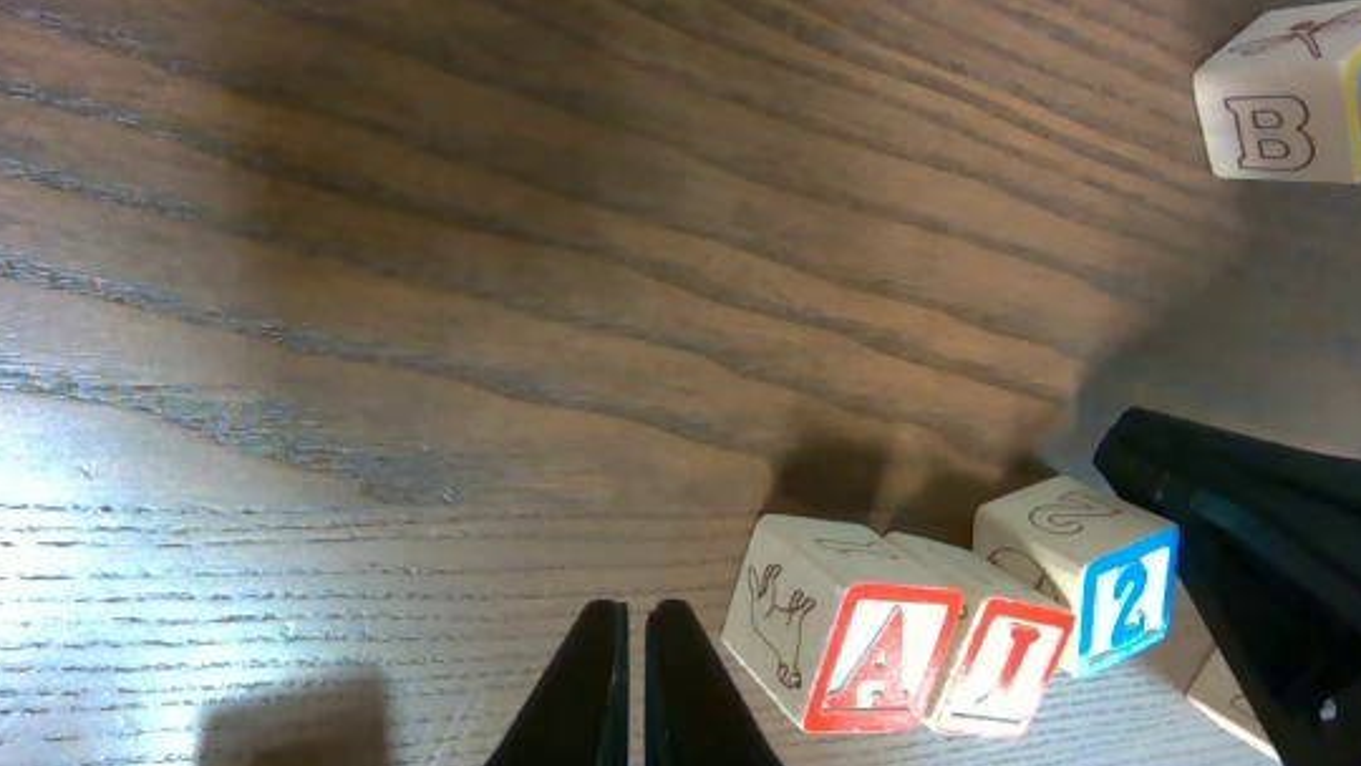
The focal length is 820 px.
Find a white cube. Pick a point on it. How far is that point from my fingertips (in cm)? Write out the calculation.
Where the fingertips would meet: pixel (622, 642), depth: about 9.5 cm
White cube: pixel (840, 618), depth: about 14.3 cm
Forward = object depth - fingertip depth = 14.3 - 9.5 = 4.8 cm
Right of the fingertips: about 3.8 cm
Down from the fingertips: about 1.3 cm
Straight-line distance = sqrt(forward^2 + right^2 + down^2) = sqrt(4.8^2 + 3.8^2 + 1.3^2) = 6.3 cm
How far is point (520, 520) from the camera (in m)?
0.15
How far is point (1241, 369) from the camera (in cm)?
22.4
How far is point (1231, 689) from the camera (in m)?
0.24
